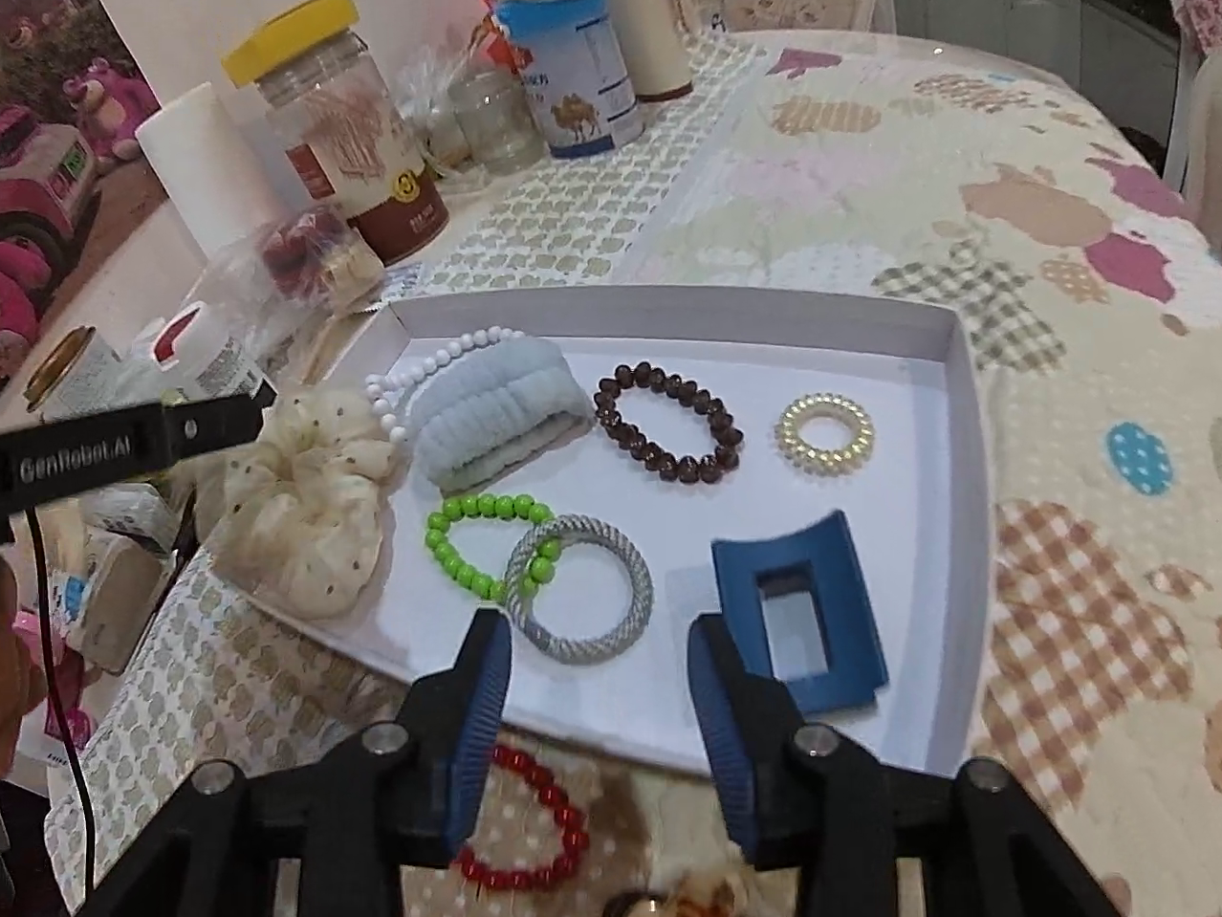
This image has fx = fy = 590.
How long is the pale blue towelling wristband, as best you can tell (cm)? Answer in a sentence. I make the pale blue towelling wristband about 8.2 centimetres.
Measure the white tray @ (954, 417) to the pale blue towelling wristband @ (490, 417), straight line. Report lengths in cm. Answer in a sentence. It's about 20.9 centimetres.
The pale blue towelling wristband — how wide is it in reality (cm)? Tell me briefly. Around 5.6 centimetres across.
How far is the white tray from me, looking through this camera (cm)? Tell me briefly. About 22.1 centimetres from the camera.
Depth reading at the pale blue towelling wristband (cm)? Tell me briefly. Maybe 26.1 centimetres.
